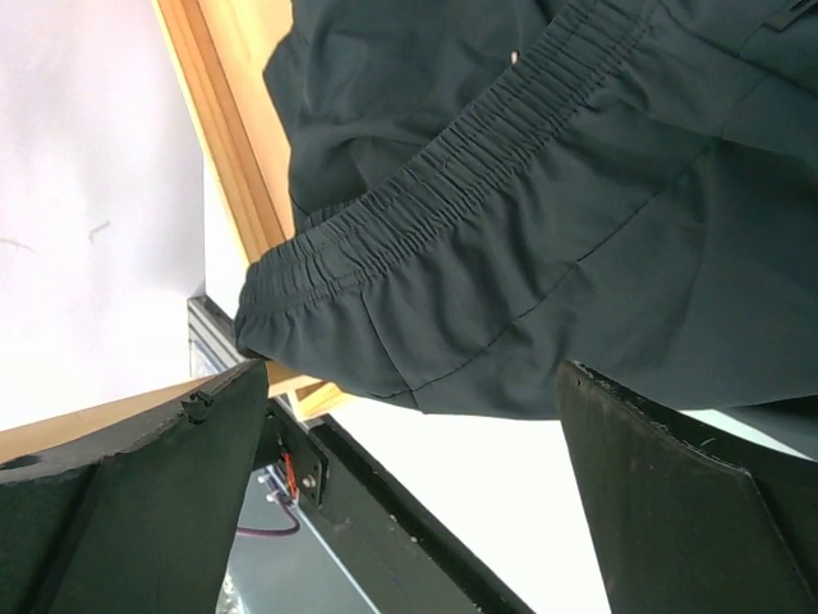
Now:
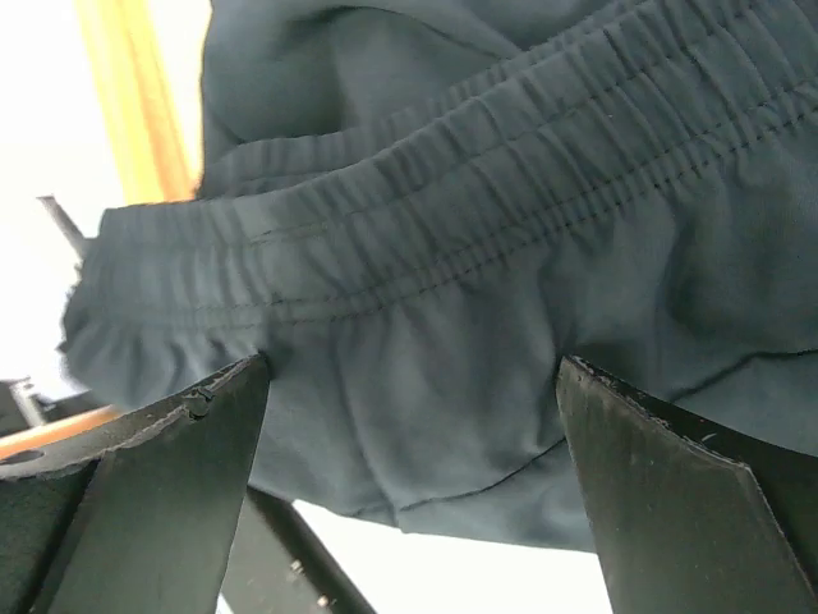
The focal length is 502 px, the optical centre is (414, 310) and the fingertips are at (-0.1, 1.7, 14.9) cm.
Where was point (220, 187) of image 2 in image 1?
[302, 230]
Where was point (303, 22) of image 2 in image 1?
[335, 149]
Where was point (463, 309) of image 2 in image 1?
[419, 265]
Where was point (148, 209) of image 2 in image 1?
[274, 250]
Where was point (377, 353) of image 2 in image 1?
[384, 295]
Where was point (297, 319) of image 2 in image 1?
[342, 286]
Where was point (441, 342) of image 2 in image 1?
[412, 283]
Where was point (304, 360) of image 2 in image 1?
[352, 305]
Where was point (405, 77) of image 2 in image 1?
[385, 164]
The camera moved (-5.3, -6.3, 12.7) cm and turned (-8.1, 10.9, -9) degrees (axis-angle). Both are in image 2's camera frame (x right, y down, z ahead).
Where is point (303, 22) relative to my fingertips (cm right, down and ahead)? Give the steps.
In image 1: (335, 149)
Lens distortion: small
Without the rotation = (335, 149) rotated by (8.1, -10.9, 9) degrees = (261, 37)
Parallax in x = 261 - 303 = -42 px
Pixels from centre = 261 - 414 = -153 px
Depth = (focal length * move right - pixels from centre * move ahead) / parallax = (502 * (-5.3) - (-153) * 12.7) / (-42) = (-2660.6 - (-1943.1)) / (-42) = -717.5 / (-42) = 17.1 cm
Right of the camera = (x - centre x) * depth / focal length = (303 - 414) * 17.1 / 502 = -3.8 cm
Down from the camera = (y - centre y) * depth / focal length = (22 - 310) * 17.1 / 502 = -9.8 cm
Offset = (right, down, depth) - fingertips = (-3.8, -9.8, 17.1) - (-0.1, 1.7, 14.9) = (-3.7, -11.5, 2.2) cm
If I closed now, would that point be between the fingertips? no
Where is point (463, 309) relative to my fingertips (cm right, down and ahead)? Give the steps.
In image 1: (419, 265)
Lens distortion: small
Without the rotation = (419, 265) rotated by (8.1, -10.9, 9) degrees = (335, 185)
Parallax in x = 335 - 463 = -128 px
Pixels from centre = 335 - 414 = -79 px
Depth = (focal length * move right - pixels from centre * move ahead) / parallax = (502 * (-5.3) - (-79) * 12.7) / (-128) = (-2660.6 - (-1003.3)) / (-128) = -1657.3 / (-128) = 12.9 cm
Right of the camera = (x - centre x) * depth / focal length = (463 - 414) * 12.9 / 502 = 1.3 cm
Down from the camera = (y - centre y) * depth / focal length = (309 - 310) * 12.9 / 502 = 0.0 cm
Offset = (right, down, depth) - fingertips = (1.3, 0.0, 12.9) - (-0.1, 1.7, 14.9) = (1.4, -1.7, -2.0) cm
If I closed now, would that point be between the fingertips? no
